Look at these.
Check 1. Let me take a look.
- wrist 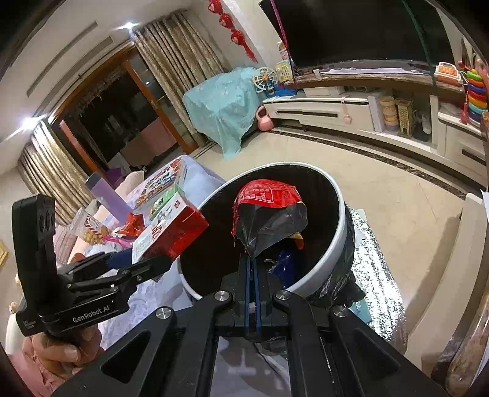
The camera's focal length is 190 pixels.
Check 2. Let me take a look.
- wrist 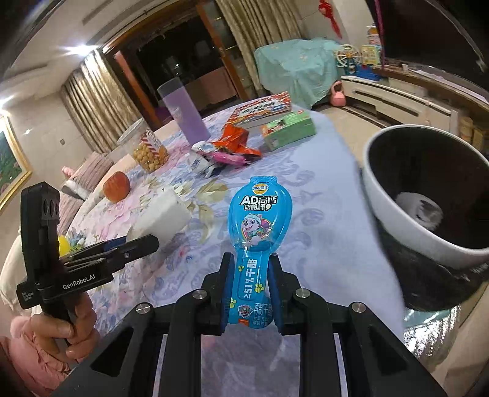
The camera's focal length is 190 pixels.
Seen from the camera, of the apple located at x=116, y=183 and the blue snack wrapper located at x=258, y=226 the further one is the apple.
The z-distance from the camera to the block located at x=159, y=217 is 16.5 cm.
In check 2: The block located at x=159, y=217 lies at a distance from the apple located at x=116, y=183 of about 39.6 cm.
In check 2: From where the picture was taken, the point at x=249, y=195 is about 12.6 cm away.
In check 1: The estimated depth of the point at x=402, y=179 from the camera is 66.5 cm.
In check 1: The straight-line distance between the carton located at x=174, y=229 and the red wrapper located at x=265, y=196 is 9.3 cm.
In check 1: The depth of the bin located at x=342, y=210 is 14.6 cm.
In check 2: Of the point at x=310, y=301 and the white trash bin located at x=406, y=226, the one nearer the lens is the point at x=310, y=301.
